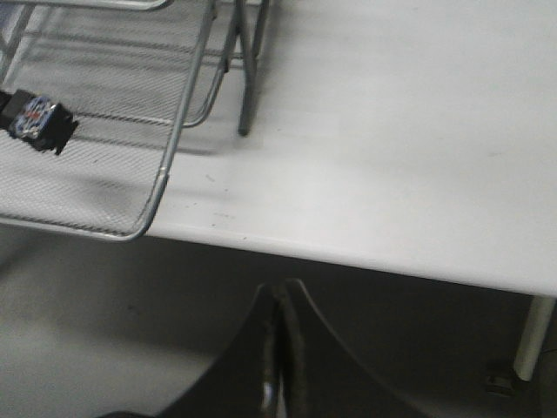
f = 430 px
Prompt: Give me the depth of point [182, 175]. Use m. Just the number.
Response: 0.420

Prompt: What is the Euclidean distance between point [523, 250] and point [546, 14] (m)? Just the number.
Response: 0.290

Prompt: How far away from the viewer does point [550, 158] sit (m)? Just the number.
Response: 0.403

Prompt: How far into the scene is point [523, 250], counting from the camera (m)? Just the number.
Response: 0.367

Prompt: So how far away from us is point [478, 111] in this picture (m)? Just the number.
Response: 0.430

